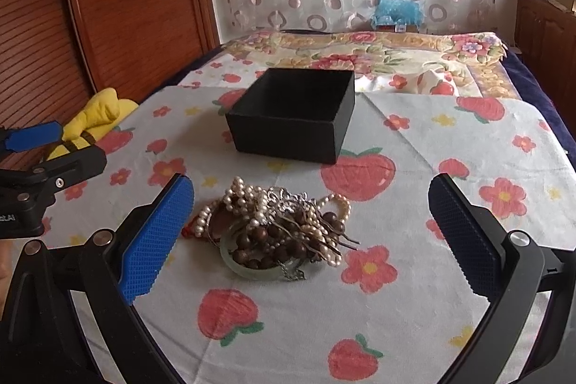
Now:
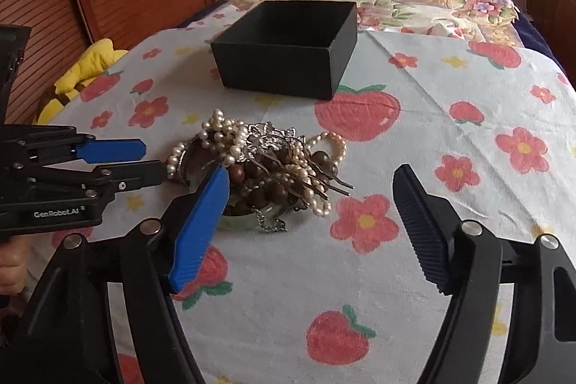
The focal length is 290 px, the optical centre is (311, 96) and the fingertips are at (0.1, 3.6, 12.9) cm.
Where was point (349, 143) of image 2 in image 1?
[353, 203]
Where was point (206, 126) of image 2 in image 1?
[230, 192]
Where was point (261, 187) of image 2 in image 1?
[283, 244]
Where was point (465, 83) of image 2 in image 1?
[453, 140]
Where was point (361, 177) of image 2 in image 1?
[365, 232]
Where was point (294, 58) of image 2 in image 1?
[302, 130]
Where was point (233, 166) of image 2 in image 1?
[258, 228]
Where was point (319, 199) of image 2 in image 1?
[332, 253]
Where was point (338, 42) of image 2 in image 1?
[340, 115]
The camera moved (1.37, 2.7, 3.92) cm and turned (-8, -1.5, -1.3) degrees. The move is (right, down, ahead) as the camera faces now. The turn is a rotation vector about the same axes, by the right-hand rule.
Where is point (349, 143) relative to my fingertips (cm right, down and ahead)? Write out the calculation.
Same point in image 1: (353, 203)
Lens distortion: too large to triangulate
Estimated depth ≈ 23.2 cm
Right of the camera ≈ 3.2 cm
Down from the camera ≈ 3.8 cm
From the fingertips = (right, down, depth) - fingertips = (3.2, 3.8, 23.2) - (0.1, 3.6, 12.9) = (3.1, 0.2, 10.3) cm
Between the fingers? no
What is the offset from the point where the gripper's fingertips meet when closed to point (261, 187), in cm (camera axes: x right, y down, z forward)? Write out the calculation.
Same point in image 1: (283, 244)
Lens distortion: significant, but it mostly cancels in the depth
Corrected for the turn = (283, 244) rotated by (8, 1.5, 1.3) degrees = (289, 195)
Parallax in x = 289 - 261 = 28 px
Pixels from centre = 289 - 311 = -22 px
Depth = (focal length * move right - pixels from centre * move ahead) / parallax = (290 * 1.37 - (-22) * 3.92) / 28 = (397.3 - (-86.24)) / 28 = 483.54 / 28 = 17.3 cm
Right of the camera ≈ -3.0 cm
Down from the camera ≈ 5.6 cm
From the fingertips = (right, down, depth) - fingertips = (-3.0, 5.6, 17.3) - (0.1, 3.6, 12.9) = (-3.1, 2.0, 4.4) cm
Between the fingers? no
